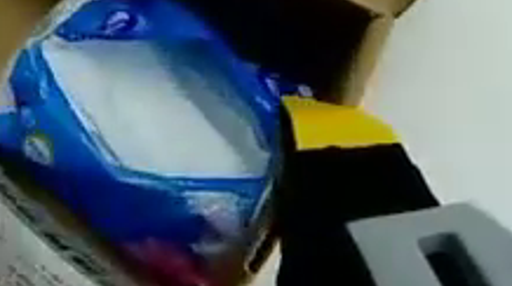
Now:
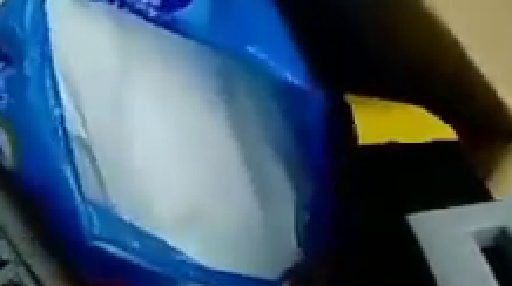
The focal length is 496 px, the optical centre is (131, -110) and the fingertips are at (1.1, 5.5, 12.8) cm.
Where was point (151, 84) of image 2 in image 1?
[127, 83]
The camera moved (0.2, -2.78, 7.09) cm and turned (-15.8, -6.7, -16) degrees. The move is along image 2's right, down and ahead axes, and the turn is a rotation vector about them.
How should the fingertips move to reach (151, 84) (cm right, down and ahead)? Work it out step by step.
Same point in image 1: (127, 83)
Lens distortion: noticeable, but triangulation still works here
Without the rotation = (127, 83) rotated by (15.8, 6.7, 16) degrees = (152, -61)
Parallax in y = -61 − 84 = -145 px
Pixels from centre = -61 − (-110) = 49 px
Depth = (focal length × move down − pixels from centre × move ahead) ÷ parallax = (496 × (-2.78) − 49 × 7.09) ÷ (-145) = (-1378.88 − 347.41) ÷ (-145) = -1726.29 ÷ (-145) = 11.9 cm
Right of the camera ≈ 0.5 cm
Down from the camera ≈ 4.9 cm
From the fingertips = (right, down, depth) − fingertips = (0.5, 4.9, 11.9) − (1.1, 5.5, 12.8) = (-0.6, -0.6, -0.9) cm
Between the fingers? yes
